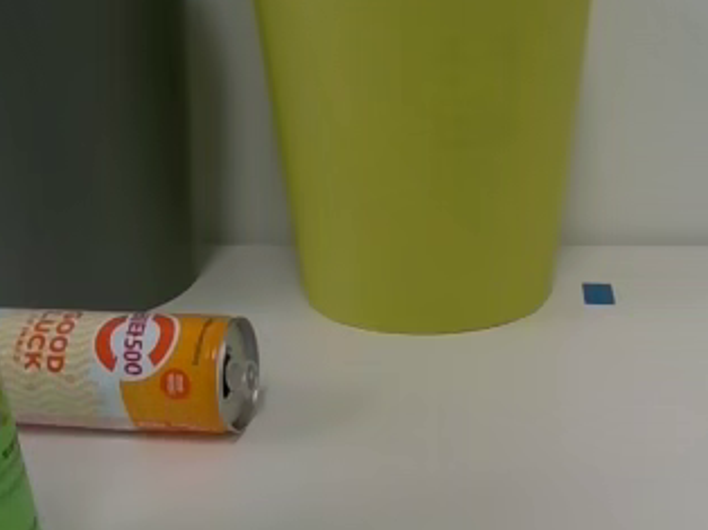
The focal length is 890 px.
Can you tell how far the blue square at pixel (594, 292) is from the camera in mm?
571 mm
